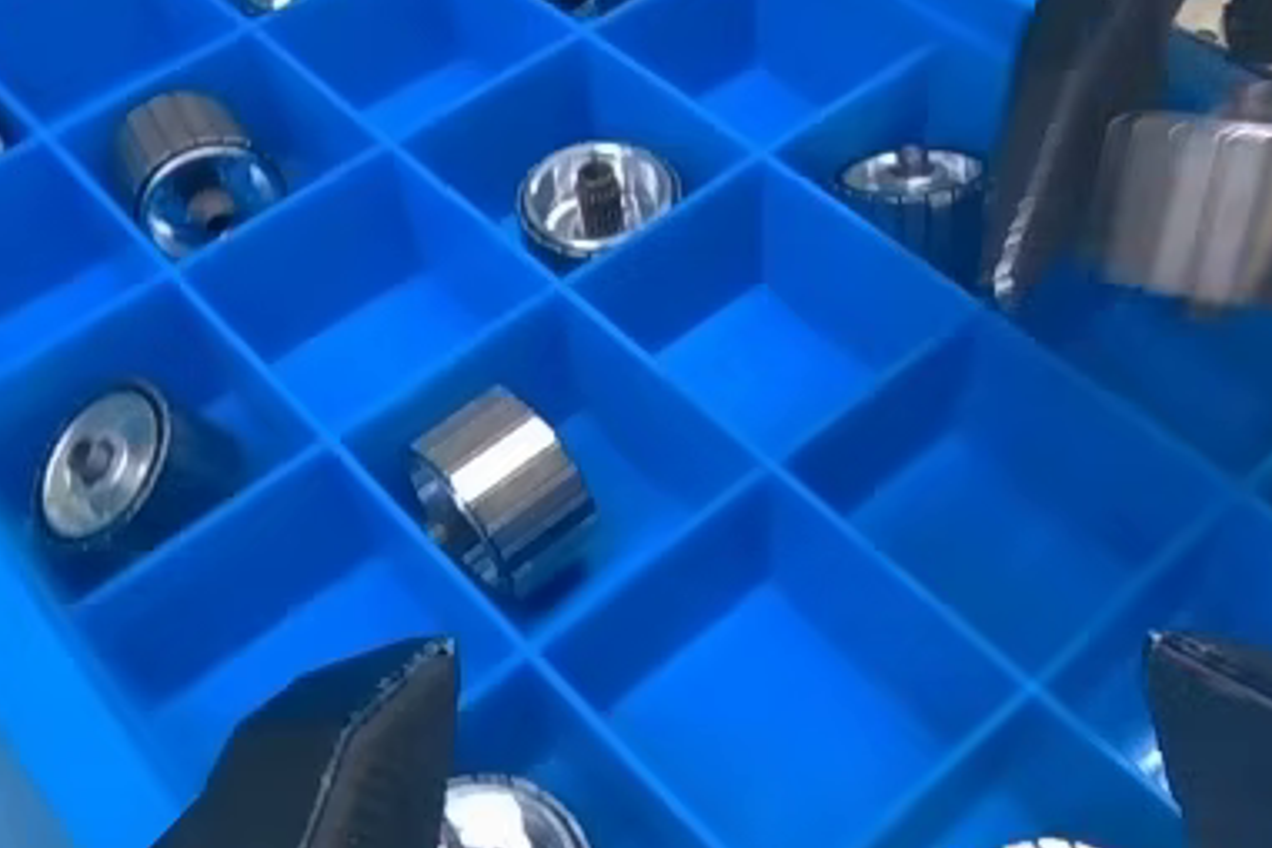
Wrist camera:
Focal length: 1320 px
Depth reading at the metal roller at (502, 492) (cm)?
22.2 cm
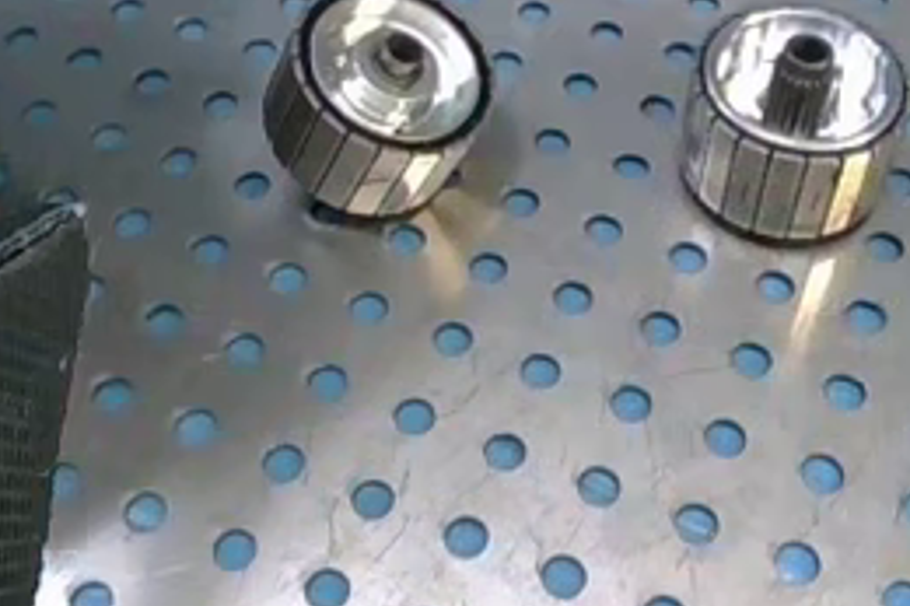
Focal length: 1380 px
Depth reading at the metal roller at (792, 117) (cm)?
22.9 cm
